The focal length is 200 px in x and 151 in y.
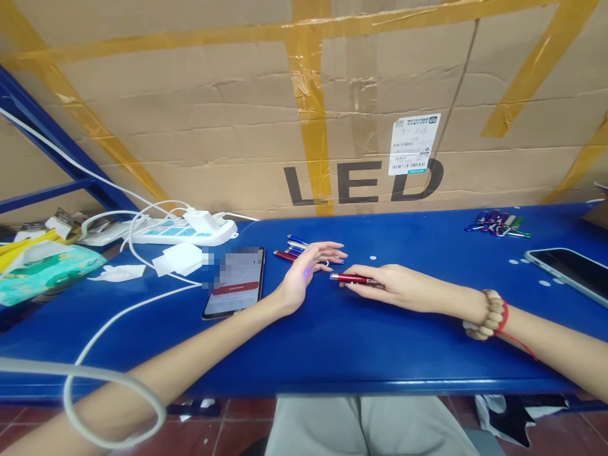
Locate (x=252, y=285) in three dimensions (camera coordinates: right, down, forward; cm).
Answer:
(-7.7, 11.4, 30.8)

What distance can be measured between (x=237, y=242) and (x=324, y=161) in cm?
28.4

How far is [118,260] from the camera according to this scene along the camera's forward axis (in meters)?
0.460

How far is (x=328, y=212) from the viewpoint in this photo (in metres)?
0.493

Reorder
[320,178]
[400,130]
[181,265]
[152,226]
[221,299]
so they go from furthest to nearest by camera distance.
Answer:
[152,226], [320,178], [181,265], [400,130], [221,299]

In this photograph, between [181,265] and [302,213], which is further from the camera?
[302,213]

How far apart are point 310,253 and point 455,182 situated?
396 mm

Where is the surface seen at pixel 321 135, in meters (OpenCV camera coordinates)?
(0.032, -0.221, 0.361)

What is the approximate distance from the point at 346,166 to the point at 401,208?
0.623 ft

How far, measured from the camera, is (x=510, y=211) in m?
0.403

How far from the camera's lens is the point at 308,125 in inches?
13.82

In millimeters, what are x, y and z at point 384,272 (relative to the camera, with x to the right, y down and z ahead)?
(93, 68, 223)

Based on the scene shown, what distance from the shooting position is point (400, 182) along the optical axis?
0.416 meters

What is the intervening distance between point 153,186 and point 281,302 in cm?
45.5

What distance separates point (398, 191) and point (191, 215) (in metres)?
0.437

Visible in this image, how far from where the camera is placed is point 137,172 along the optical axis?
44.3 cm

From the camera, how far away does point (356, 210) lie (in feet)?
1.582

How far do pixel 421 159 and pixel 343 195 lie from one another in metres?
0.177

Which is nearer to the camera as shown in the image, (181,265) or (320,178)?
(181,265)

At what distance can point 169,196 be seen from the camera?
0.487 m

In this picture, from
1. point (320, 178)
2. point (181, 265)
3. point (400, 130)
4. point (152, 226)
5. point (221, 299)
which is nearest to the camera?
point (221, 299)

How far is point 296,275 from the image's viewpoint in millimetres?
222

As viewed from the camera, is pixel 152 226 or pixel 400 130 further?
pixel 152 226
